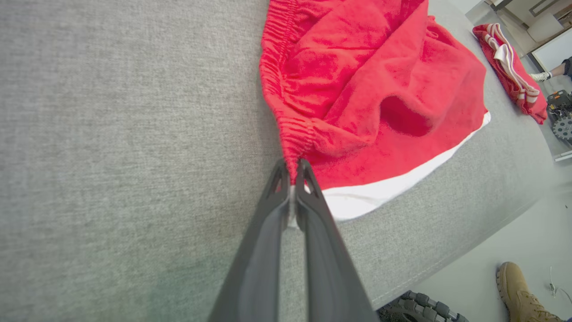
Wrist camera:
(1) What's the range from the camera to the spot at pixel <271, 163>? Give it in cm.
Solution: 12.6 cm.
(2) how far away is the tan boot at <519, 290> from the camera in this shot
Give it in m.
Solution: 0.641 m.
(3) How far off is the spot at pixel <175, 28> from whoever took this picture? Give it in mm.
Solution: 125 mm.
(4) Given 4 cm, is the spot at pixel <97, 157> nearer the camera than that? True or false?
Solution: False.
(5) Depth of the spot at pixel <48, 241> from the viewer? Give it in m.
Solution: 0.078 m.
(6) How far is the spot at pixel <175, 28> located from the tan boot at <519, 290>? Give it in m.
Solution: 1.094 m.
